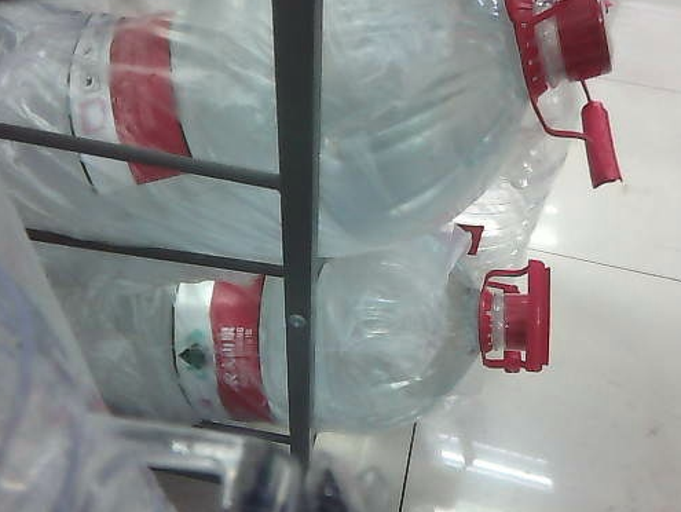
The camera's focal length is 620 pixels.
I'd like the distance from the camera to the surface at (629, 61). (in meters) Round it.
1.45

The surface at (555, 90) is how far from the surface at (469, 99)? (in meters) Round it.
0.09

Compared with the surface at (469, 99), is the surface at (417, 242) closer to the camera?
Nope.

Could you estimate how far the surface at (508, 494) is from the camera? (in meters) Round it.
0.79

